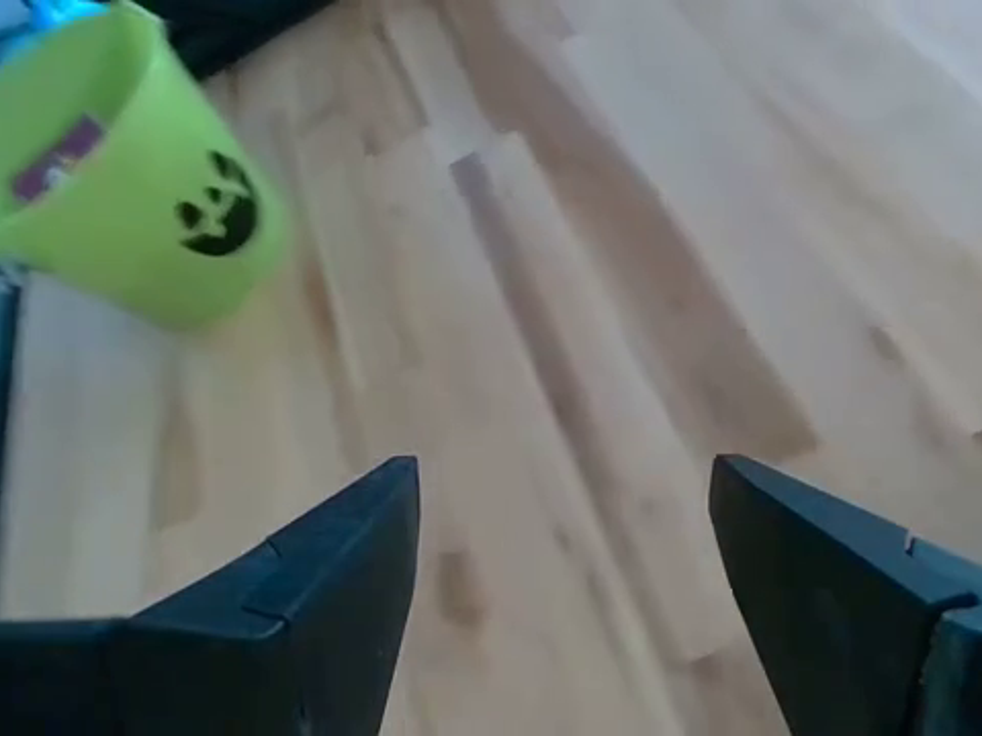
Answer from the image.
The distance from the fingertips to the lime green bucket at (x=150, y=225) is 299 millimeters.
